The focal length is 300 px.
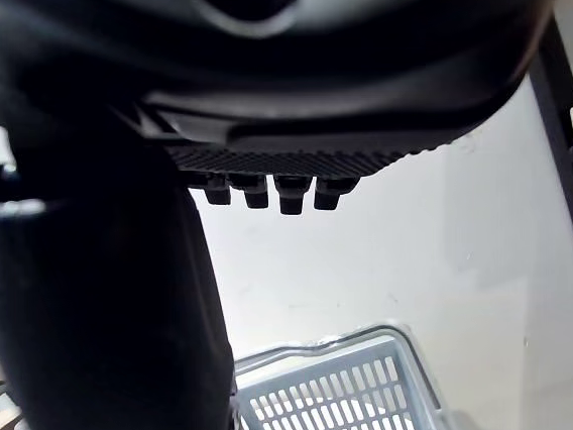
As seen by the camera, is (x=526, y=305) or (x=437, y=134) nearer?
(x=437, y=134)

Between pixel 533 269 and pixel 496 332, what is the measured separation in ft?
0.499

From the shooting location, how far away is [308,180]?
134mm

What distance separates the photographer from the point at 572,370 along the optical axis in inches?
23.41

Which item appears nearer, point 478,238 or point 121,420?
point 121,420

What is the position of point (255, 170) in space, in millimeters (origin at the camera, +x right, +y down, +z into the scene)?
(-8, -12, 84)

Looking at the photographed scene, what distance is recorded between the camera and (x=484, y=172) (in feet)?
1.873

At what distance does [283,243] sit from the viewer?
704mm

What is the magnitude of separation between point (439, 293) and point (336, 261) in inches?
8.88

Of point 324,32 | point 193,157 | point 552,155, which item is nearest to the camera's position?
point 324,32

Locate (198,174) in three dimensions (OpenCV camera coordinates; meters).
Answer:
(-0.027, -0.012, 0.095)

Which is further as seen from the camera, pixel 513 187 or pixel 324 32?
pixel 513 187

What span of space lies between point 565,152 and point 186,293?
0.711m

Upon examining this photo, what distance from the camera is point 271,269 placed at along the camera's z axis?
0.723 meters

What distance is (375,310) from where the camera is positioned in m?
0.675

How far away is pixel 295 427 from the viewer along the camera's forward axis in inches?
16.49

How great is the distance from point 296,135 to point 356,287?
655 millimetres

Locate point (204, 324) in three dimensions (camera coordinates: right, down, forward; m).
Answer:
(-0.021, 0.028, 0.078)

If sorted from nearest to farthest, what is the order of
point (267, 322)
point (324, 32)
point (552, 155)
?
1. point (324, 32)
2. point (552, 155)
3. point (267, 322)

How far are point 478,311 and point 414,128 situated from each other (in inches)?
27.64

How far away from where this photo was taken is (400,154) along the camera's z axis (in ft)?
0.261

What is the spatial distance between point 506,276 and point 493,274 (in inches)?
0.97

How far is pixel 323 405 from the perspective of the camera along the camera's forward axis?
40.7 centimetres
